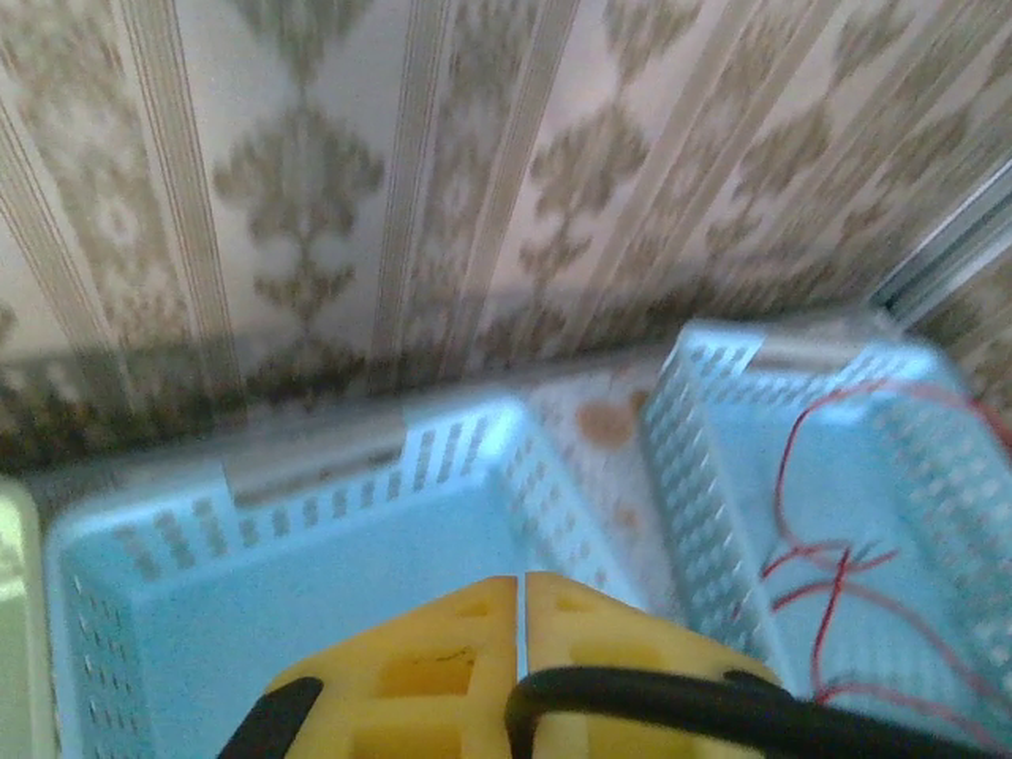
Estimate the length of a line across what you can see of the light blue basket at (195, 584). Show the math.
Actual size ≈ 20.8 cm
Opposite edges: (55, 660), (575, 486)
Size in the image = √((575 - 55)² + (660 - 486)²) = 548 px
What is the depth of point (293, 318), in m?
0.319
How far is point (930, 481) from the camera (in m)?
0.420
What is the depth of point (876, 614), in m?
0.387
